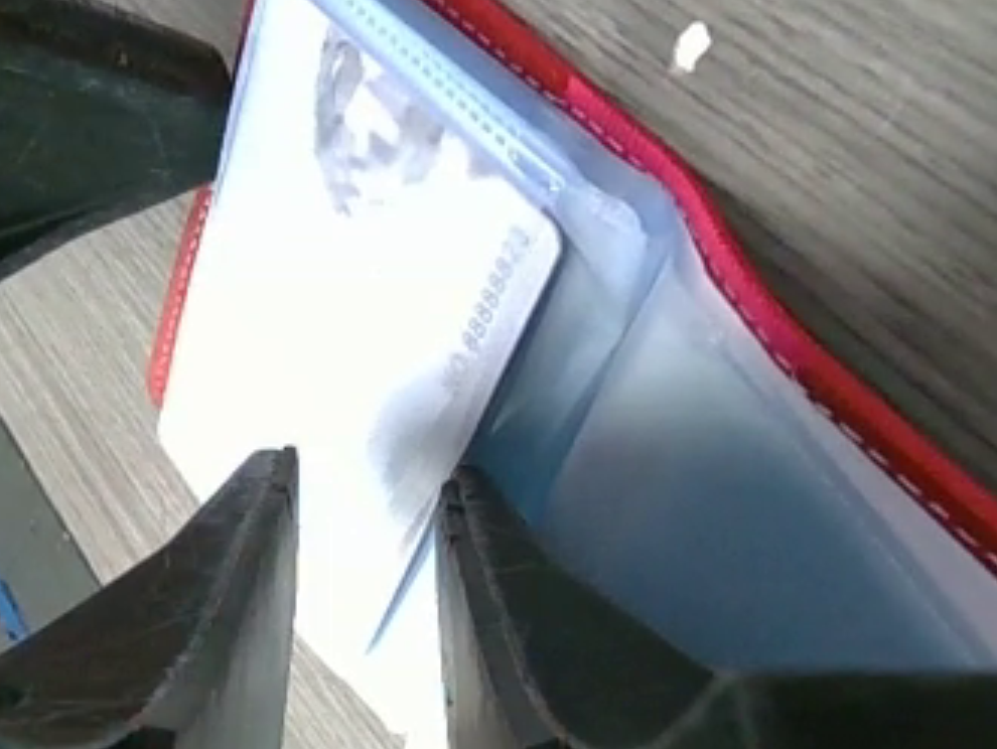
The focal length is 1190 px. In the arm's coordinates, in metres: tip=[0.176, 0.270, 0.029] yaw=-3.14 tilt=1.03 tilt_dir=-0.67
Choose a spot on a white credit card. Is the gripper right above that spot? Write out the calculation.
White credit card: at (370, 276)
Going straight down, the gripper lands at: (417, 462)
Error right in the image ~ -0.008 m
Error up in the image ~ 0.024 m
Image right, in the arm's axes = (cos(yaw), sin(yaw)) = (cos(-3.14), sin(-3.14)) = (-1.000, -0.002)
Image up, in the arm's axes = (-sin(yaw), cos(yaw)) = (0.002, -1.000)
Move = error right * image right + error up * image up = -0.008 * (-1.000, -0.002) + 0.024 * (0.002, -1.000) = (0.008, -0.024) m
Target = tip + move = (0.176, 0.270) + (0.008, -0.024) = (0.184, 0.246) m
Distance to move = sqrt(0.008**2 + (-0.024)**2) = 0.025 m
Lined up (within 0.02 m)? 0.025 >= 0.02, so no
